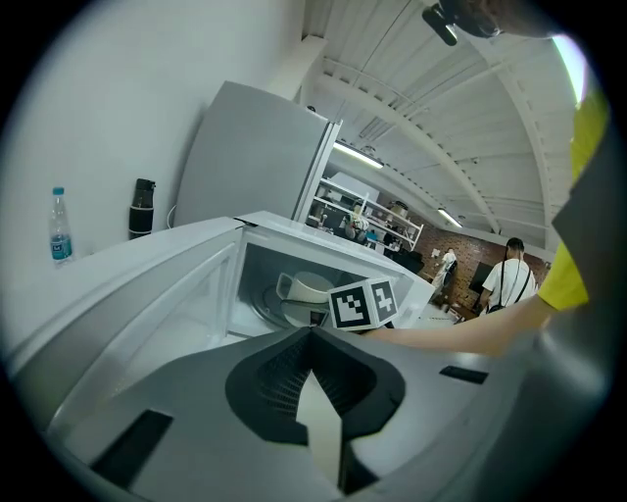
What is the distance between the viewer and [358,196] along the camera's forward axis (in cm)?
343.4

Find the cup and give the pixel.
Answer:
(310,289)

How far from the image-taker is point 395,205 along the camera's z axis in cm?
389.9

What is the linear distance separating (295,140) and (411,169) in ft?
12.538

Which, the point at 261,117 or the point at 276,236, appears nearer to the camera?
the point at 276,236

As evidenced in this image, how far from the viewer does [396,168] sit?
3346mm

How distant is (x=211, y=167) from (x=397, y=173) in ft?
15.123

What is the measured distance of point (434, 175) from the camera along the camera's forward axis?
2683mm

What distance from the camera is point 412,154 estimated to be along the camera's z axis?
7.921 ft

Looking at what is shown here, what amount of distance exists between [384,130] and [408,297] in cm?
315.3

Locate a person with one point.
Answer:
(508, 276)

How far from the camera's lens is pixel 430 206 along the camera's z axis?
4.275 meters

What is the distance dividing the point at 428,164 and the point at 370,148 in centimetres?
138.0

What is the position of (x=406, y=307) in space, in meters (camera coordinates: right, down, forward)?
(0.204, 0.124, 0.291)

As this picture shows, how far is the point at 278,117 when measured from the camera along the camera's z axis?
0.472 m

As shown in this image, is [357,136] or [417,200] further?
[417,200]

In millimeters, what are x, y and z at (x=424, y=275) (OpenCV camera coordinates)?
(4263, 897, 4966)

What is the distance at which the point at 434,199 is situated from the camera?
3.894m

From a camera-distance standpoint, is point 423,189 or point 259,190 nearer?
point 259,190
